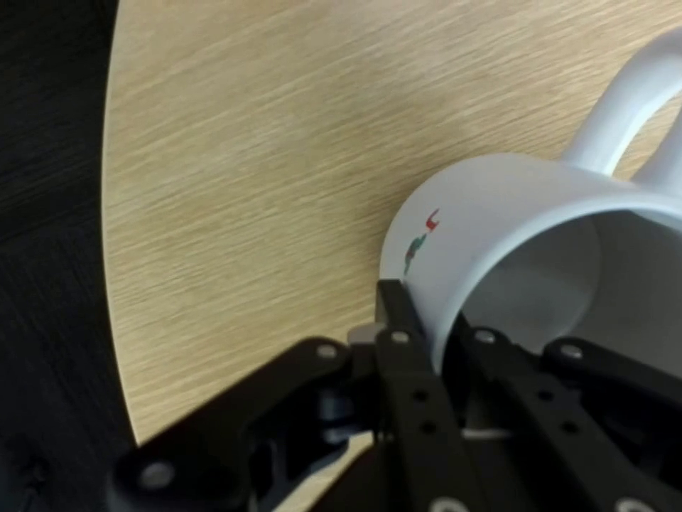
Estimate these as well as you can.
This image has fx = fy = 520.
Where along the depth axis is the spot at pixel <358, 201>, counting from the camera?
23.7 centimeters
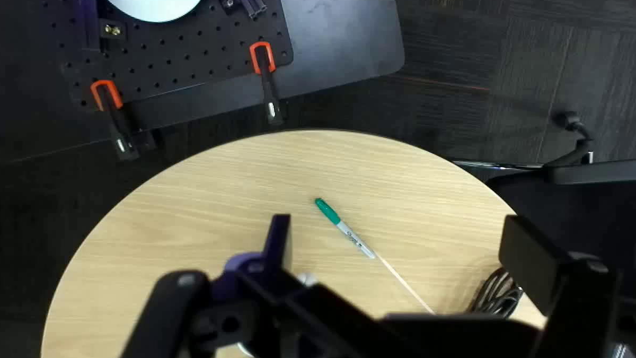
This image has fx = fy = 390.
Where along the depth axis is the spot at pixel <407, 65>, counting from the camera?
136.3 centimeters
